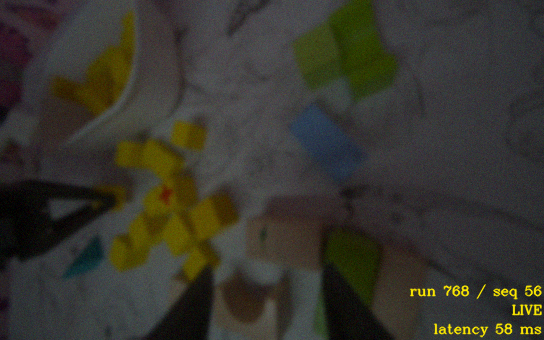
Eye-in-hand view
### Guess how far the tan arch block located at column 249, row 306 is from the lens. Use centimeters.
16.9 cm

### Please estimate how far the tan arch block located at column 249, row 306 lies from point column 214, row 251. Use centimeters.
6.3 cm

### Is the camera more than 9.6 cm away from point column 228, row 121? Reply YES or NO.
YES

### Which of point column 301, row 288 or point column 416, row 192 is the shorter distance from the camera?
Point column 416, row 192

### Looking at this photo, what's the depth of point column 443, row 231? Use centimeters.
12.5 cm

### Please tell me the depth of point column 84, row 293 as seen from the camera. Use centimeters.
31.4 cm

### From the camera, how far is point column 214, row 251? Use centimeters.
20.5 cm

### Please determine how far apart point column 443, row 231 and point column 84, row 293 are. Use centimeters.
48.2 cm

